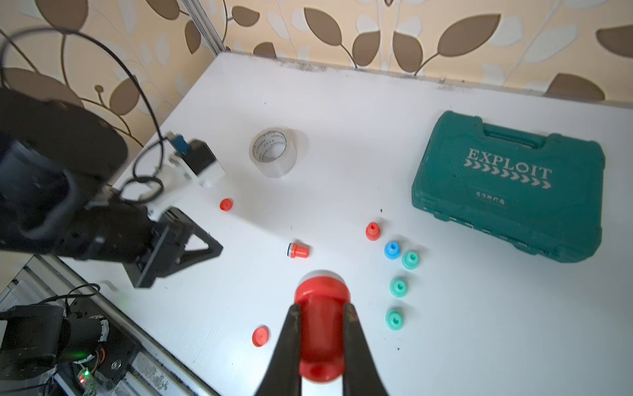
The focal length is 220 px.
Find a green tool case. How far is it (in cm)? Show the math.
Position in the image: (513, 183)
Opposite edges: (501, 238), (524, 131)
Apparent size = sqrt((524 - 501)^2 + (238 - 131)^2) = 109 px
True size: about 18.5 cm
Distance = focal length * true size / apparent size = 220 * 18.5 / 109 = 37.3 cm
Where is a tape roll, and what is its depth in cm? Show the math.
Position in the image: (275, 146)
Opposite edges: (266, 129), (279, 176)
Apparent size = sqrt((279 - 266)^2 + (176 - 129)^2) = 49 px
True size: about 11.2 cm
Distance = focal length * true size / apparent size = 220 * 11.2 / 49 = 50.3 cm
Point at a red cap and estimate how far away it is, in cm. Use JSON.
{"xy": [372, 231], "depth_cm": 40.5}
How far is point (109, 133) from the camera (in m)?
0.190
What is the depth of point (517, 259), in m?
0.357
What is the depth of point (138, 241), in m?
0.221
